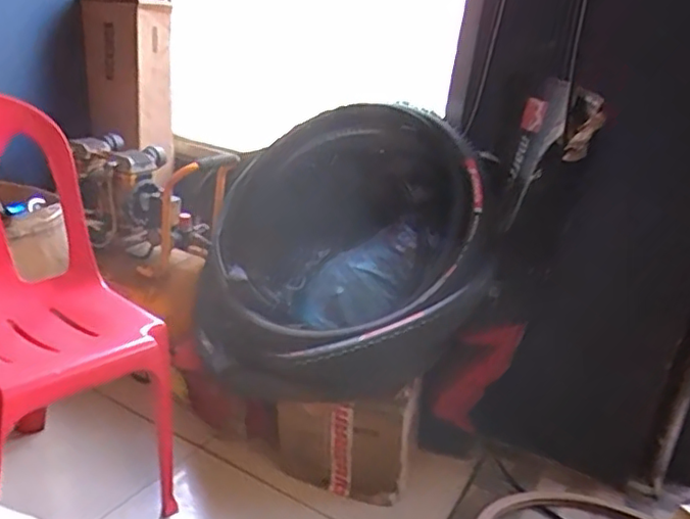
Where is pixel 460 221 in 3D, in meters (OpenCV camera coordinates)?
(0.244, -0.080, 1.336)

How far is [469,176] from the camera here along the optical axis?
1.360 meters

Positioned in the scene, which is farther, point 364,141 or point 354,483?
point 364,141

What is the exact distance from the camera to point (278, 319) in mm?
1422

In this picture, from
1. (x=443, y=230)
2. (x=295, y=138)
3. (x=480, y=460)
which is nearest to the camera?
(x=443, y=230)

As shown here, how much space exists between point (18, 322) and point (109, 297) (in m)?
0.167

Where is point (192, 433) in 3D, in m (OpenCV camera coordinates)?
(-0.368, 0.419, 1.532)

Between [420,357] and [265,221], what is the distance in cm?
61.1

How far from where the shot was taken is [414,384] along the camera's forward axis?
4.478ft

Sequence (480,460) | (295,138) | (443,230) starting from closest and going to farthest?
(443,230), (480,460), (295,138)

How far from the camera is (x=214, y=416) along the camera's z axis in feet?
5.173

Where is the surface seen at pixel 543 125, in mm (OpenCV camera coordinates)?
(427, -289, 1367)

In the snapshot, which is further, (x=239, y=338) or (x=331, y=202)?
(x=331, y=202)

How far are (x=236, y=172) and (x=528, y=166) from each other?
732mm

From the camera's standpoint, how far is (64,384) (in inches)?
45.81

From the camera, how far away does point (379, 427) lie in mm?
1370

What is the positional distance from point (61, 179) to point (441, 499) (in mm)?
1049

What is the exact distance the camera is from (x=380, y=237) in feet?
4.939

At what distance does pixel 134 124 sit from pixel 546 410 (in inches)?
54.50

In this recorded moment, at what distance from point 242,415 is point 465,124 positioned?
2.956 feet

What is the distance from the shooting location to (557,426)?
1.676 metres

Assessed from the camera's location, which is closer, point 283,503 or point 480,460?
point 283,503

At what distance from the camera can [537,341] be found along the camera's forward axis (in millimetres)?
1577
